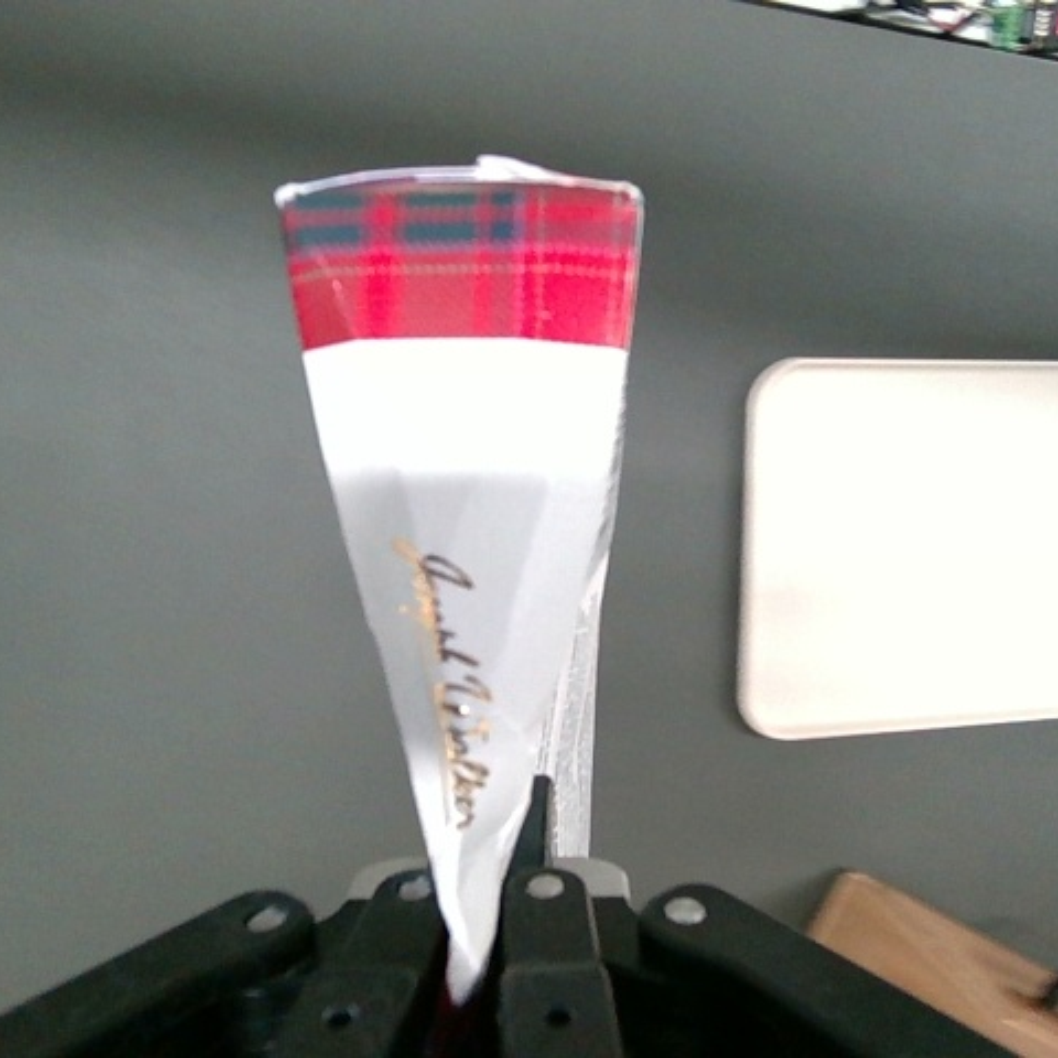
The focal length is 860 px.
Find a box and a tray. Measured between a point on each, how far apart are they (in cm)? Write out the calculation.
Box: at (463, 508), depth ≈ 10.0 cm
Tray: at (992, 541), depth ≈ 61.5 cm
Gap in the image plane ≈ 32.6 cm
Depth gap = 61.5 - 10.0 = 51.5 cm
Straight-line distance = √(gap in the image plane² + depth gap²) = √(32.6² + 51.5²) = 61.0 cm
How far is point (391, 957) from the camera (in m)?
0.098
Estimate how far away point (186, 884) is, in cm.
55.2
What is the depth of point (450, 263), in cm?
9.6
